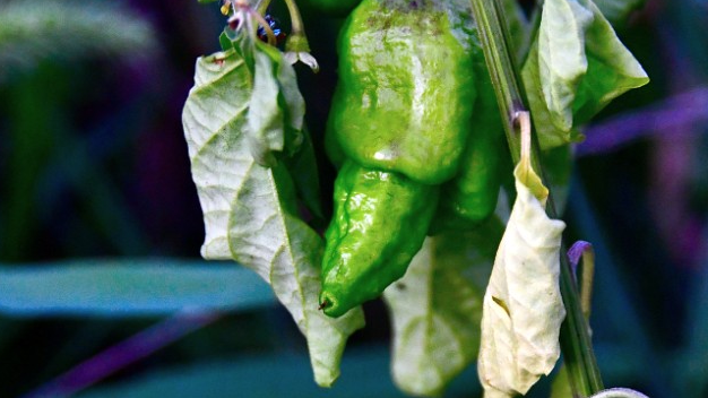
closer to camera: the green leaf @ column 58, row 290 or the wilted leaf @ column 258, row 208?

wilted leaf

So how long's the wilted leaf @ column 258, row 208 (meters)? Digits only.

0.064

